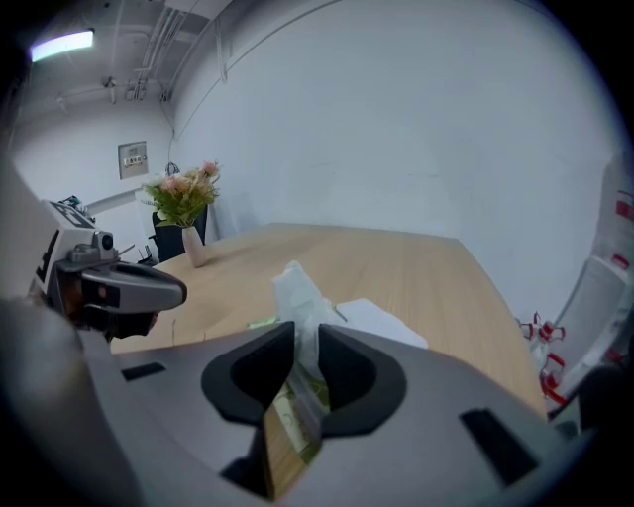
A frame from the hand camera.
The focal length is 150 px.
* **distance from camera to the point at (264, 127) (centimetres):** 73
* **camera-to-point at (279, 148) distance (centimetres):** 74
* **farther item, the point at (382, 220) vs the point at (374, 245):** point at (382, 220)
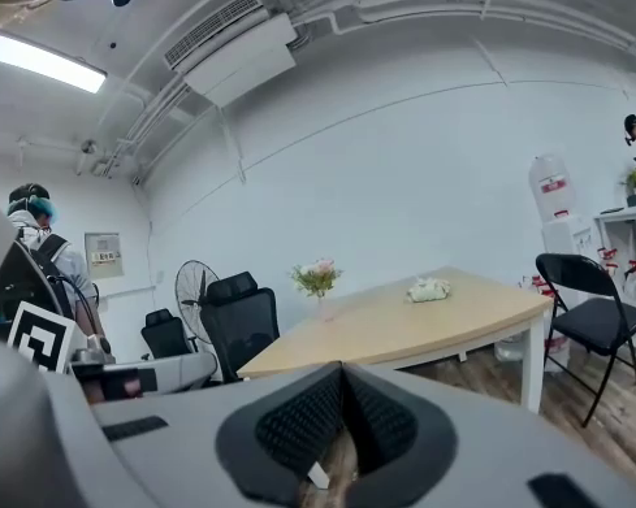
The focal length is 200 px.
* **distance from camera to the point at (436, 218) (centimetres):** 124
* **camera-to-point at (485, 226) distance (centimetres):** 110
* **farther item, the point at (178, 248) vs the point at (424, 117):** point at (178, 248)
